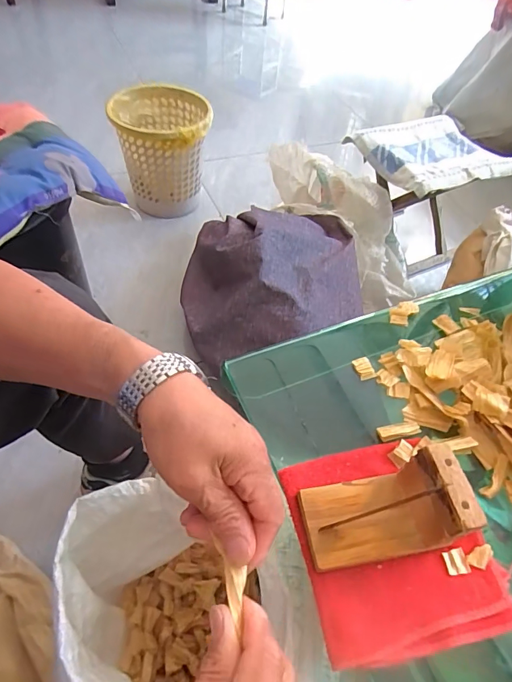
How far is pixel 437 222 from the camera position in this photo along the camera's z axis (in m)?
1.33

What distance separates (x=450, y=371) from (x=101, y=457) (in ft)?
1.56

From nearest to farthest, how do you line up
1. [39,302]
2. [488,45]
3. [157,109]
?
[39,302] < [157,109] < [488,45]

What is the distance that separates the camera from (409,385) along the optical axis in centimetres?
43.2

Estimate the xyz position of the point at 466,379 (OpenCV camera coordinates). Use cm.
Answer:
(21.5, 4.0, 42.8)

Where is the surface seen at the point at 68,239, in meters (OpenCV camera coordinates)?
(-0.356, -0.194, 0.797)

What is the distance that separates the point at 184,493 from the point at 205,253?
0.70 meters

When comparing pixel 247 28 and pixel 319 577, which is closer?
pixel 319 577

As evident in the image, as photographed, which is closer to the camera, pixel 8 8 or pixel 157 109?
pixel 157 109

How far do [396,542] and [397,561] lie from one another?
0.75 inches

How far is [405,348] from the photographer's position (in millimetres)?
455

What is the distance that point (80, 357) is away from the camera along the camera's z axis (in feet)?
0.95

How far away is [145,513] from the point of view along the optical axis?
0.51 metres

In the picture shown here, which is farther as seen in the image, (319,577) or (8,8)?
(8,8)

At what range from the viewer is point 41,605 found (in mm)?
604

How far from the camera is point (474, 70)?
1717mm

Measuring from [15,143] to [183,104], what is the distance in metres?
0.54

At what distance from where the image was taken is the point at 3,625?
0.59 metres

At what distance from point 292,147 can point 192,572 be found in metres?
0.94

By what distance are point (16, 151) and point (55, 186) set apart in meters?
0.11

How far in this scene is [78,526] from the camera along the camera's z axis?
0.49 meters

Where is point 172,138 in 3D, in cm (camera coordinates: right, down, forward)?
(-19.1, -46.6, 96.3)

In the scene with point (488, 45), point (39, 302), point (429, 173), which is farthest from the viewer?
point (488, 45)
